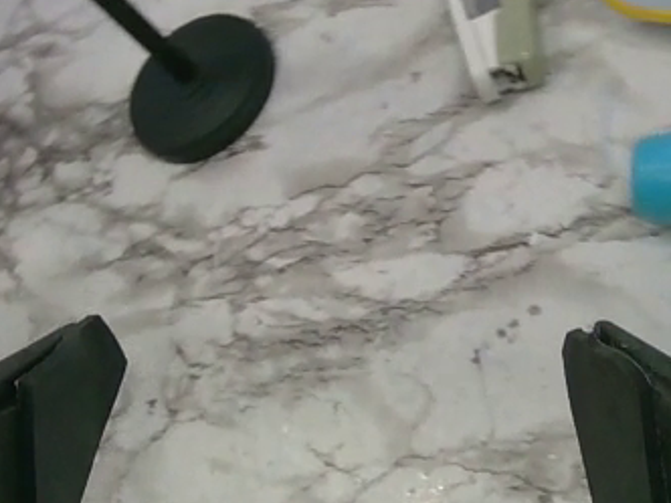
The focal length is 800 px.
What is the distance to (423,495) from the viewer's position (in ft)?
1.198

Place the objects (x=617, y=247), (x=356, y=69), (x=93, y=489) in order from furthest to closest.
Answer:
(x=356, y=69)
(x=93, y=489)
(x=617, y=247)

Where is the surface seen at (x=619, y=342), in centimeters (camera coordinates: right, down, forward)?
(4.5, 1.4, 12.3)

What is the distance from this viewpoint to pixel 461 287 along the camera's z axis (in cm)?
39.8

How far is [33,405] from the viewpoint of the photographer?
4.60 inches

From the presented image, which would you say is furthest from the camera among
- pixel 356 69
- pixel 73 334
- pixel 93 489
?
pixel 356 69

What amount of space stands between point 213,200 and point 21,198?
180 mm

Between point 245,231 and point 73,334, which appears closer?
point 73,334

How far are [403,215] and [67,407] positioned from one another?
1.033 ft

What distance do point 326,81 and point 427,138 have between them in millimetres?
90

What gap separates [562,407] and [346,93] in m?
0.234

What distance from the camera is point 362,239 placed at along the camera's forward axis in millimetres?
437

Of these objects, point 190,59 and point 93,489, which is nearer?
point 93,489

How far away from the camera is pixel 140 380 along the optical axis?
471 millimetres

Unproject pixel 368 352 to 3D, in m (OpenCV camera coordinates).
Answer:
(0.017, 0.052, 0.408)

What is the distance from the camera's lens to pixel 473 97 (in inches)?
17.30

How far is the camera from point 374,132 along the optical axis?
463mm

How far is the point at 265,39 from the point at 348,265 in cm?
18.2

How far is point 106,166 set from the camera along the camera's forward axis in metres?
0.563

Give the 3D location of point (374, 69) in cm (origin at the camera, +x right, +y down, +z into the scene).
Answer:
(2.4, -11.1, 48.2)

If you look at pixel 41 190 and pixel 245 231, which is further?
pixel 41 190

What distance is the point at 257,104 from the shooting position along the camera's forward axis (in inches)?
20.02

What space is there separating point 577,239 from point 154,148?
28.6 cm
